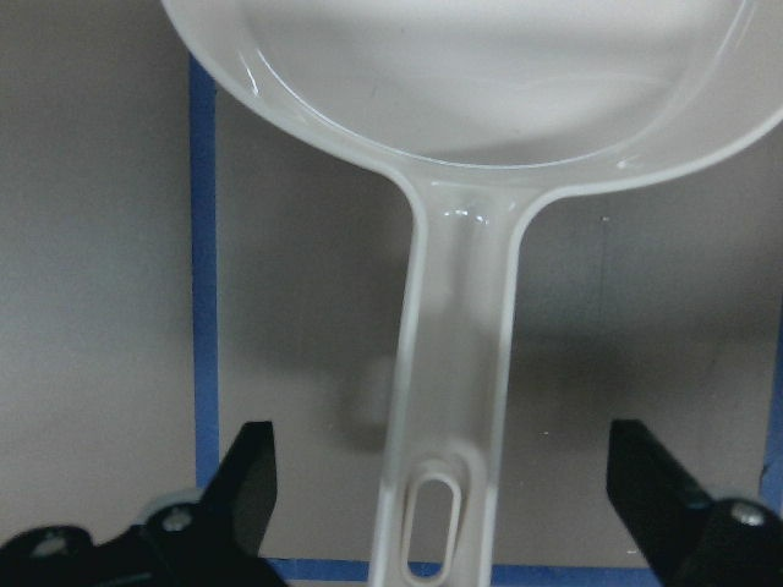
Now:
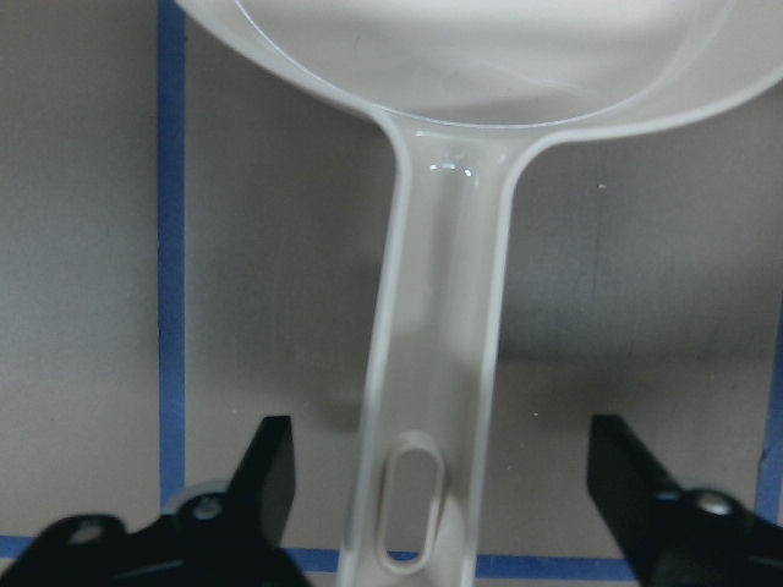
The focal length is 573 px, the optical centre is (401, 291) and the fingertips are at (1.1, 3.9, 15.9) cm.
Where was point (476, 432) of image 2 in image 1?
[490, 447]
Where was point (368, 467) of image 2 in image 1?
[393, 488]
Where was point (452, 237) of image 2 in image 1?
[464, 277]
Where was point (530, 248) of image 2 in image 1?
[538, 278]
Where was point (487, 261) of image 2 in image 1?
[498, 298]
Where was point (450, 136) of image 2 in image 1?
[463, 184]
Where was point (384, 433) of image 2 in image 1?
[407, 455]
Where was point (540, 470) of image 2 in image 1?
[551, 485]
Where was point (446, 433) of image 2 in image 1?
[462, 453]
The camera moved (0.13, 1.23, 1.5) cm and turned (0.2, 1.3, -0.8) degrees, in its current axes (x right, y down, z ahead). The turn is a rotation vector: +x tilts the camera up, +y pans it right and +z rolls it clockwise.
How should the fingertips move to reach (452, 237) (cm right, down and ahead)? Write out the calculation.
In image 1: (464, 277)
Lens distortion: small
Without the rotation = (464, 277) rotated by (-0.2, -1.3, 0.8) degrees = (451, 280)
Disparity in y = 280 − 237 = 43 px
Pixels from centre = 280 − 291 = -11 px
Depth = (focal length × move down − pixels from centre × move ahead) / disparity = (573 × 1.23 − (-11) × 1.5) / 43 = (704.79 − (-16.5)) / 43 = 721.29 / 43 = 16.8 cm
Right of the camera = (x − centre x) × depth / focal length = (452 − 401) × 16.8 / 573 = 1.5 cm
Down from the camera = (y − centre y) × depth / focal length = (237 − 291) × 16.8 / 573 = -1.6 cm
From the fingertips = (right, down, depth) − fingertips = (1.5, -1.6, 16.8) − (1.1, 3.9, 15.9) = (0.4, -5.5, 0.9) cm
Between the fingers? no
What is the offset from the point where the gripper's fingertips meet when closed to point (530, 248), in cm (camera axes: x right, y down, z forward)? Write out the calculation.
In image 1: (538, 278)
Lens distortion: small
Without the rotation = (538, 278) rotated by (-0.2, -1.3, 0.8) degrees = (524, 282)
Disparity in y = 282 − 248 = 34 px
Pixels from centre = 282 − 291 = -9 px
Depth = (focal length × move down − pixels from centre × move ahead) / disparity = (573 × 1.23 − (-9) × 1.5) / 34 = (704.79 − (-13.5)) / 34 = 718.29 / 34 = 21.1 cm
Right of the camera = (x − centre x) × depth / focal length = (530 − 401) × 21.1 / 573 = 4.8 cm
Down from the camera = (y − centre y) × depth / focal length = (248 − 291) × 21.1 / 573 = -1.6 cm
From the fingertips = (right, down, depth) − fingertips = (4.8, -1.6, 21.1) − (1.1, 3.9, 15.9) = (3.7, -5.5, 5.2) cm
Between the fingers? no
